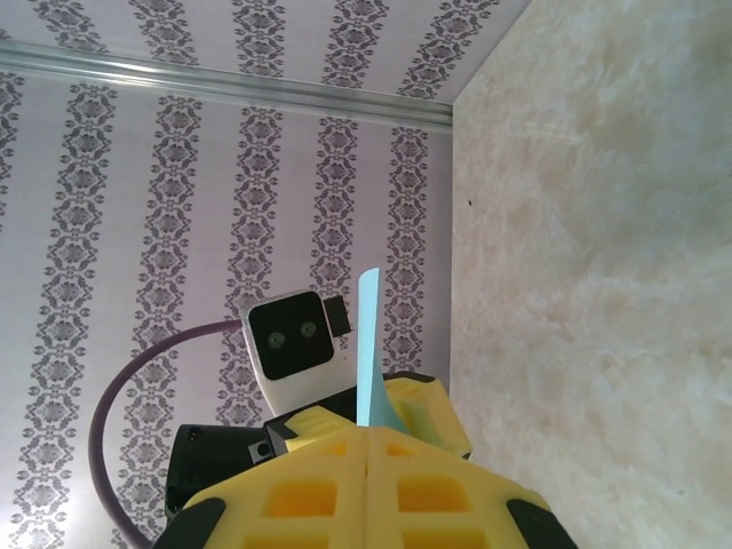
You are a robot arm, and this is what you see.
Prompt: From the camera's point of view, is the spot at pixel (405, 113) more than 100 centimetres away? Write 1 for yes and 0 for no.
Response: 0

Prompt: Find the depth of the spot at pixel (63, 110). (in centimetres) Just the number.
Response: 70.2

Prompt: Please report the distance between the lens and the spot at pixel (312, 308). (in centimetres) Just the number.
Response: 23.3

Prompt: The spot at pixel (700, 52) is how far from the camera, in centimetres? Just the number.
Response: 32.3

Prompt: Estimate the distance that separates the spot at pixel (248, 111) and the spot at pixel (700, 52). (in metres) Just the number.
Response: 0.633

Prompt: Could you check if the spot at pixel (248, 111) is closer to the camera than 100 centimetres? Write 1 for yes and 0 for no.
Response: 1

